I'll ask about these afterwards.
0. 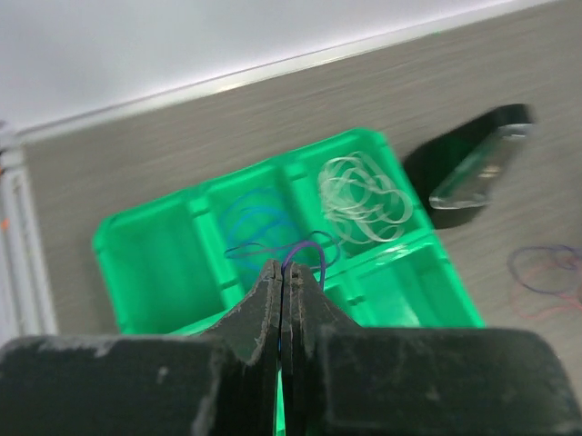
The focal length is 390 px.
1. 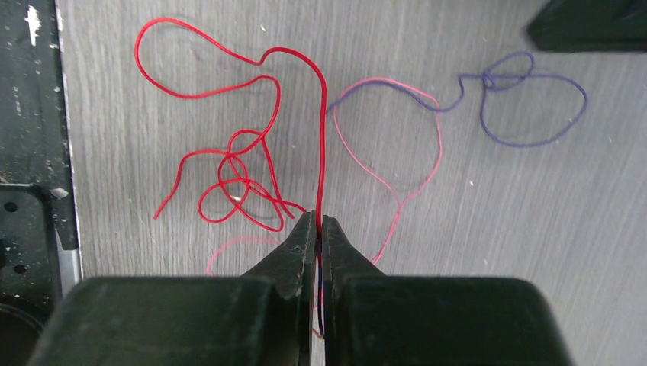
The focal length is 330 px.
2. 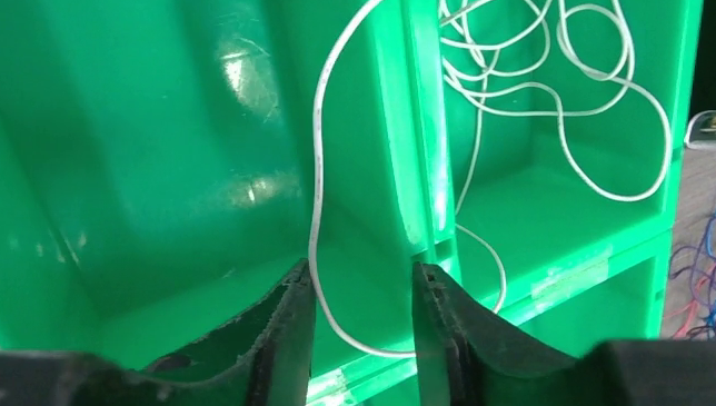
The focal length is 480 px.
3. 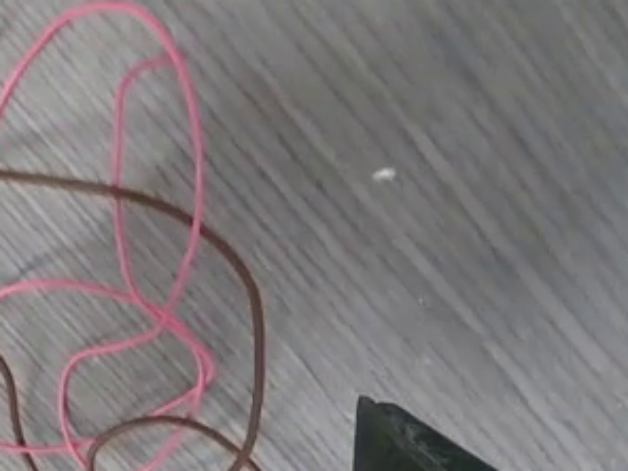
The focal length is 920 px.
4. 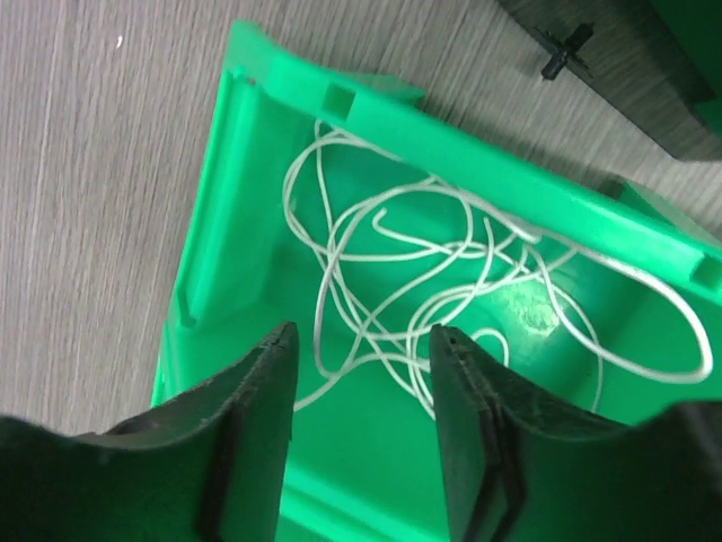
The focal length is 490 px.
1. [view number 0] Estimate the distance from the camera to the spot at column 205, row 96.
587 mm
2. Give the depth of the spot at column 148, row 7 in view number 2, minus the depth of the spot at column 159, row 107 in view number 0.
-414 mm
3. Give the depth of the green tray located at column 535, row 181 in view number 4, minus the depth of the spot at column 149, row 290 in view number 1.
70 mm
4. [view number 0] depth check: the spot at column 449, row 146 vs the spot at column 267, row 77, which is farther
the spot at column 267, row 77
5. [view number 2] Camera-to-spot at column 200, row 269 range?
203 mm
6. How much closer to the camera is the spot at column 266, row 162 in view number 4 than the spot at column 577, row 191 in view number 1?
148 mm
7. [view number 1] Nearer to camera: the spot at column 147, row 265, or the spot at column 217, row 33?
the spot at column 217, row 33
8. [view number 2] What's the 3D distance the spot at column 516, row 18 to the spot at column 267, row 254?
156 mm
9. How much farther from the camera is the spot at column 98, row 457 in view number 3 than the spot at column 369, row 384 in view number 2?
45 mm
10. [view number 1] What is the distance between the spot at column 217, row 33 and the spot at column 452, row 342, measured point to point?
210 mm
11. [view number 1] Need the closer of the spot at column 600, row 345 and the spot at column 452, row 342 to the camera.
the spot at column 452, row 342
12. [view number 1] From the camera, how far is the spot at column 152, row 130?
202 mm
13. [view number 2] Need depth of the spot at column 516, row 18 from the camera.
219 mm
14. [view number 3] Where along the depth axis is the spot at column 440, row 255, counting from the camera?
182 mm
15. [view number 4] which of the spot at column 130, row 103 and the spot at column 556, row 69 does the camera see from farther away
the spot at column 130, row 103
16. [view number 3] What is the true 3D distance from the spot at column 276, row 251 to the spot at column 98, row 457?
66 mm
